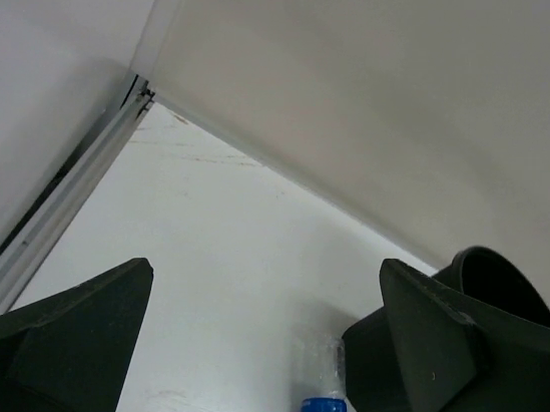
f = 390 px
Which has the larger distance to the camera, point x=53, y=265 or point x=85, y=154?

point x=85, y=154

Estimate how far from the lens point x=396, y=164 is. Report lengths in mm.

807 millimetres

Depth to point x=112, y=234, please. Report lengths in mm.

566 millimetres

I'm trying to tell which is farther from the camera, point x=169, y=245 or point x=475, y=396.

point x=169, y=245

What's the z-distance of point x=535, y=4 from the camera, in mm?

565 millimetres

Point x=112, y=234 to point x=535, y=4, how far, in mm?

694 millimetres

